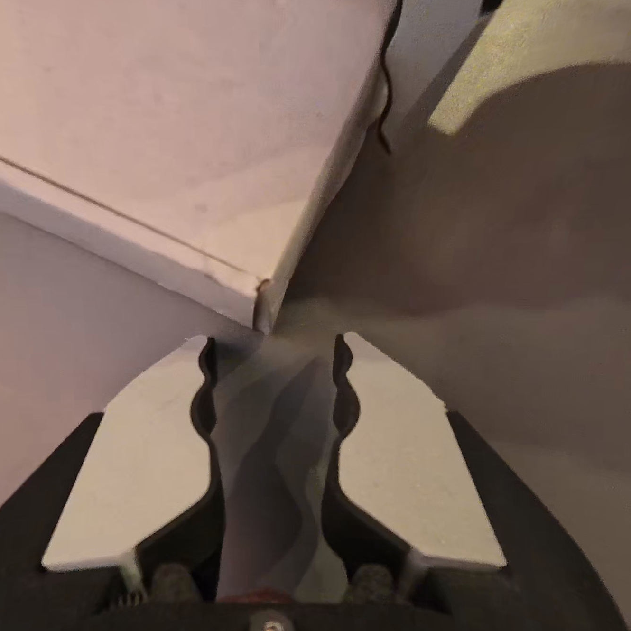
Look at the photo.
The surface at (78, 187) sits 0.091m from the camera.
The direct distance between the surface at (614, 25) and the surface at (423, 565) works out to 0.251m.
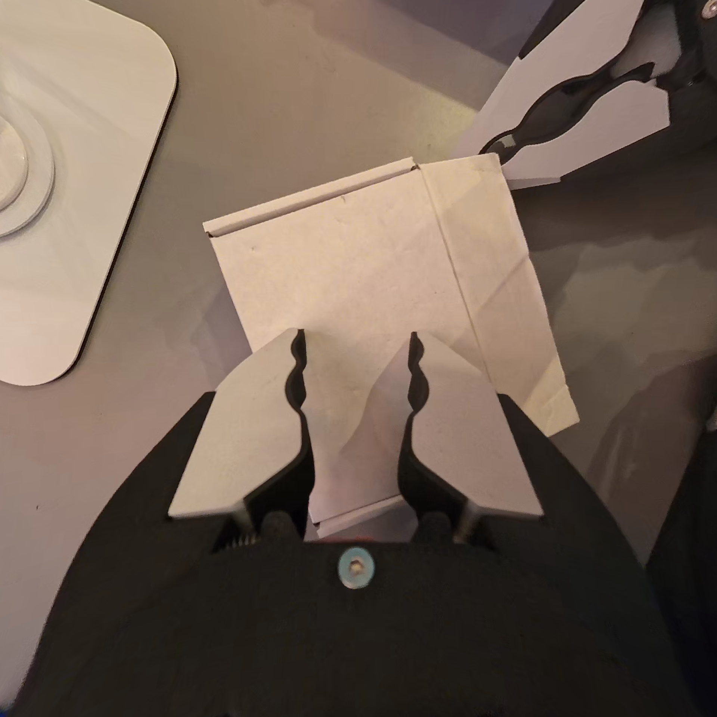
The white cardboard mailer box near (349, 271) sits 0.142m from the camera.
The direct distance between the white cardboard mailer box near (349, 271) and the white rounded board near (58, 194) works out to 0.186m.
